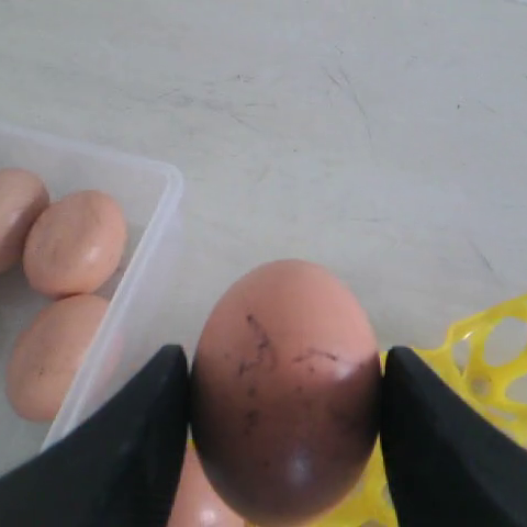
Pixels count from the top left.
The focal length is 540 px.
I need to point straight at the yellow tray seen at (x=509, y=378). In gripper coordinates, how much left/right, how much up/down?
10.5 cm to the right; 7.8 cm down
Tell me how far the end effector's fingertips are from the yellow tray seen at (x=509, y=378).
17.4 cm
